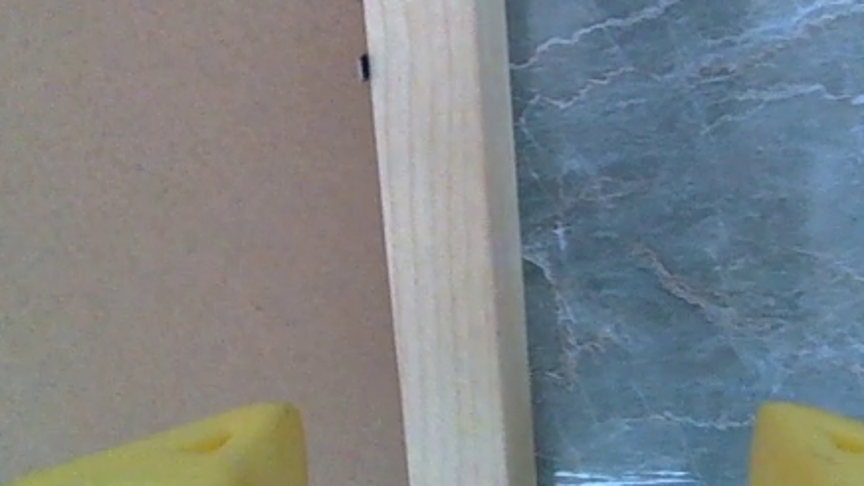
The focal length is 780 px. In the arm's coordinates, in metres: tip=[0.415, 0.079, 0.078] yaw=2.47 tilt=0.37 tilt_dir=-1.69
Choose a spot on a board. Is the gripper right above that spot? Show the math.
Board: at (121, 76)
Where the gripper would land: (588, 285)
Gap right in the picture: about -0.096 m
Gap up in the picture: about 0.040 m
Picture right, in the arm's axes = (cos(yaw), sin(yaw)) = (cos(2.47), sin(2.47)) = (-0.783, 0.622)
Picture up, in the arm's axes = (-sin(yaw), cos(yaw)) = (-0.622, -0.783)
Move = gap right * picture right + gap up * picture up = -0.096 * (-0.783, 0.622) + 0.040 * (-0.622, -0.783) = (0.050, -0.091) m
Goal = tip + move = (0.415, 0.079) + (0.050, -0.091) = (0.465, -0.012) m
Distance to move = sqrt(0.050^2 + (-0.091)^2) = 0.104 m
Lined up (within 0.02 m)? 0.104 >= 0.02, so no
